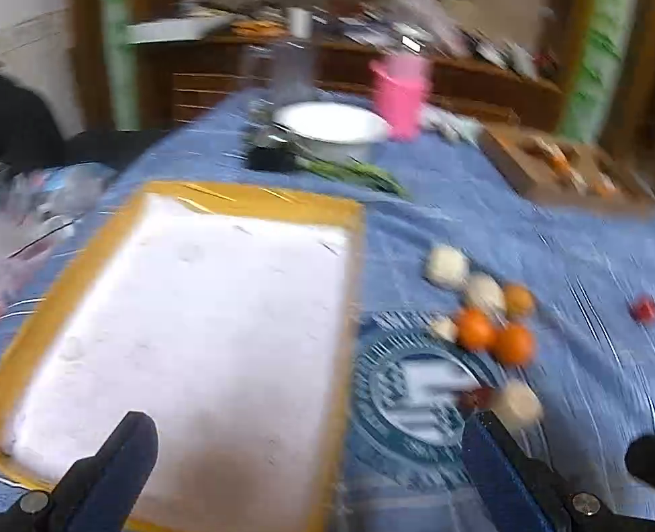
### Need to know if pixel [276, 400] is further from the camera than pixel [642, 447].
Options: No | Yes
Yes

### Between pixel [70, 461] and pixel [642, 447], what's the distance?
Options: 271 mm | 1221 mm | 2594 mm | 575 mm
271 mm

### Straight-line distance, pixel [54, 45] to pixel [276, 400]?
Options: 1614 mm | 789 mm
1614 mm

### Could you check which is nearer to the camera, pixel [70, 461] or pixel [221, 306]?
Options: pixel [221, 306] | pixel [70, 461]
pixel [70, 461]

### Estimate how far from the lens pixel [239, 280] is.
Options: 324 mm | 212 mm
324 mm

